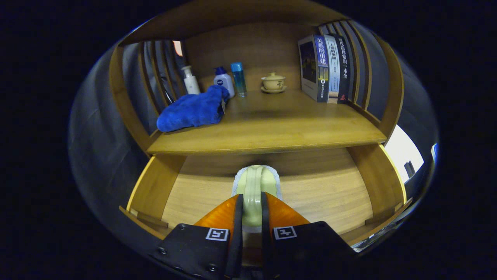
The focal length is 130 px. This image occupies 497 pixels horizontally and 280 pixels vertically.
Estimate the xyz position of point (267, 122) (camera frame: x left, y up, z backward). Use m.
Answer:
(-0.032, 0.052, -0.252)

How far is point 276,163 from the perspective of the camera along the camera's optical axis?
31.6cm

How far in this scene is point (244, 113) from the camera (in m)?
0.304

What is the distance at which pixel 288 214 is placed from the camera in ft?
0.287

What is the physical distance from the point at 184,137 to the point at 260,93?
327 millimetres

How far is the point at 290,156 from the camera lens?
0.330 m

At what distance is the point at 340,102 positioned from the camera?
0.972ft

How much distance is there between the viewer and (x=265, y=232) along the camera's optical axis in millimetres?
64

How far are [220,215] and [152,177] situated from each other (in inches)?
9.58

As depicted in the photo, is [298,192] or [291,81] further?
[291,81]

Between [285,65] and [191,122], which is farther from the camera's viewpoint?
[285,65]

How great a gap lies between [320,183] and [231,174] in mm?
214

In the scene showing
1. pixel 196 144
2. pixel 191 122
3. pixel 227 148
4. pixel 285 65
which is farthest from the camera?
pixel 285 65

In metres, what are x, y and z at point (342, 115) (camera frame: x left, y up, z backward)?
(-0.221, 0.082, -0.242)

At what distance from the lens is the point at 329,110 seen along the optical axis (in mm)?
267

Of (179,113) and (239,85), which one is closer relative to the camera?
(179,113)

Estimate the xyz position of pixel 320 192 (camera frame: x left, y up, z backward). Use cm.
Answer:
(-15.3, -11.9, -23.2)

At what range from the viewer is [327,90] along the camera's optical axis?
0.278 m

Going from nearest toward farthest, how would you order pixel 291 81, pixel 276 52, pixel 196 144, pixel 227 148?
pixel 227 148, pixel 196 144, pixel 276 52, pixel 291 81

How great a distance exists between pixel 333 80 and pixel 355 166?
11.00 inches

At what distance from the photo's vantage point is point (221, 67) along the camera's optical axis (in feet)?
1.124

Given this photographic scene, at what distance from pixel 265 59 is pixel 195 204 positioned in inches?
22.42

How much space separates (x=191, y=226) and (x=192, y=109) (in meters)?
0.247
